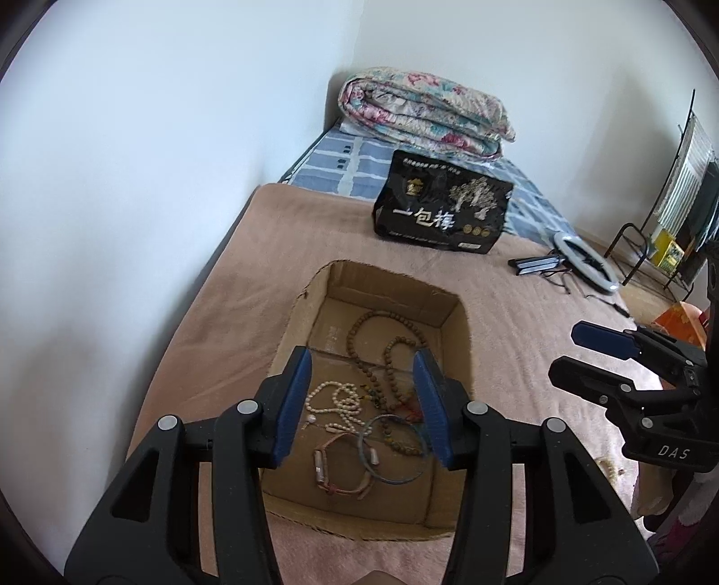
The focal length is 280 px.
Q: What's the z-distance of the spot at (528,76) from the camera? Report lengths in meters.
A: approx. 1.020 m
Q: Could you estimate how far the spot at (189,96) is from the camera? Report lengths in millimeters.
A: approx. 209 mm
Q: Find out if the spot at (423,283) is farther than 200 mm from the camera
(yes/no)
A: yes
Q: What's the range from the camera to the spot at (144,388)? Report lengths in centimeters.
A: approx. 22.8 cm
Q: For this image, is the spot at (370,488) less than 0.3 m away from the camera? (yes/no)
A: yes
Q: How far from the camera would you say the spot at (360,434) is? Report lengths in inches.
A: approx. 8.5 in
